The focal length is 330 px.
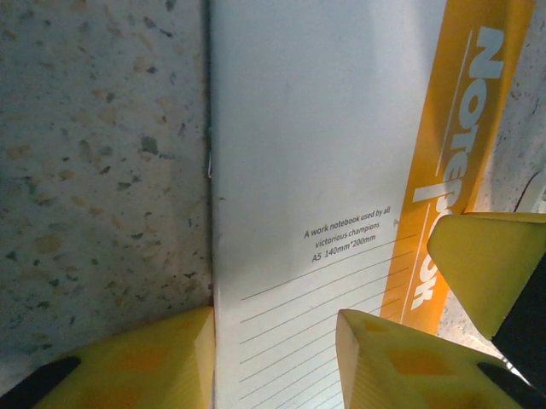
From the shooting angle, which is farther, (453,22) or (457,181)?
(457,181)

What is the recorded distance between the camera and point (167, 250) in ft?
0.26

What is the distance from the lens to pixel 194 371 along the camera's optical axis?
7.0 cm

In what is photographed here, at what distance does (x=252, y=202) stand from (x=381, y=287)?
7.9 cm

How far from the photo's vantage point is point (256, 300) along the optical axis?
0.10 meters

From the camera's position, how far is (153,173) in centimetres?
7.0

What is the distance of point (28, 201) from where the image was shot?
59 mm

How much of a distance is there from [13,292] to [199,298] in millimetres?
40

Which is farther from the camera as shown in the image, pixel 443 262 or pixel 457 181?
pixel 457 181

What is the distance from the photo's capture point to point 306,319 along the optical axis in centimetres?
11.6

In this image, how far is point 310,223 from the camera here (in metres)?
0.10

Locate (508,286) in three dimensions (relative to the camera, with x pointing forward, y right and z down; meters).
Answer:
(0.089, 0.063, 0.022)

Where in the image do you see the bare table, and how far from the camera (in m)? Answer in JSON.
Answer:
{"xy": [95, 170], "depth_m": 0.064}

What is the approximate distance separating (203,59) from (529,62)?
0.15 meters

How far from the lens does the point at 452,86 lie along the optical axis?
0.387 ft

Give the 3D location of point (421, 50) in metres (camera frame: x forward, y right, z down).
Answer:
(0.103, 0.046, -0.048)

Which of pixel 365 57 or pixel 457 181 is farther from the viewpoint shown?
pixel 457 181

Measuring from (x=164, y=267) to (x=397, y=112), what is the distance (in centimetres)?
8.5
